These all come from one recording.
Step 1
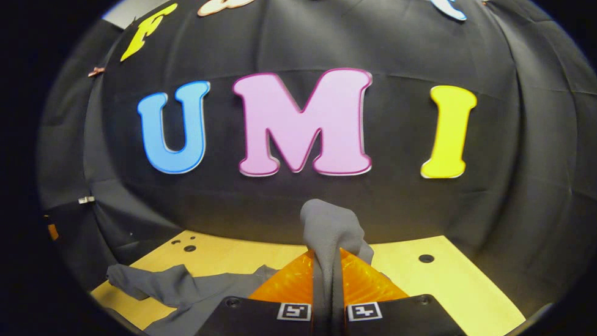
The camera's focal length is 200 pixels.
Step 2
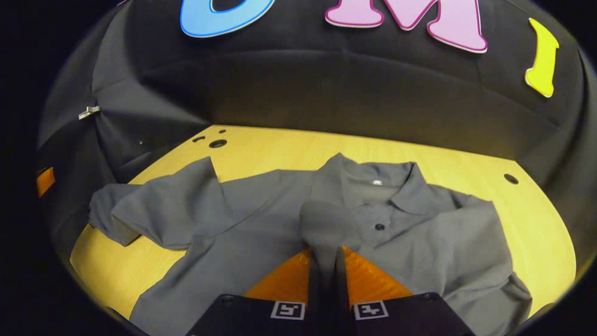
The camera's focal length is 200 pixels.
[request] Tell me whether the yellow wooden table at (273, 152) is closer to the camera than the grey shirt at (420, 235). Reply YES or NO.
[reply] NO
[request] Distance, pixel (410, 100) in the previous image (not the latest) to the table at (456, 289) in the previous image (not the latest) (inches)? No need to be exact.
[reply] 23 inches
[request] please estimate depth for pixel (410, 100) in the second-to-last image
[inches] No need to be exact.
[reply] 16 inches
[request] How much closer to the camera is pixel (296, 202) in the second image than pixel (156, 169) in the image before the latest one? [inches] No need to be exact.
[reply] 11 inches
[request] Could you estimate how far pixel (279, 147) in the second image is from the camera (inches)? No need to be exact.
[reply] 19 inches
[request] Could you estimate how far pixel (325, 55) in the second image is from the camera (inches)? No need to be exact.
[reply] 14 inches
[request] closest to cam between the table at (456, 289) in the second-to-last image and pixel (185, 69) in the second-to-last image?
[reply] the table at (456, 289) in the second-to-last image
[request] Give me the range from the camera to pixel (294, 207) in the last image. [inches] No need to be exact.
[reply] 12 inches
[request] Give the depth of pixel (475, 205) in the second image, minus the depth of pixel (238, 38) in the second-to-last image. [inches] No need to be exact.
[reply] -8 inches
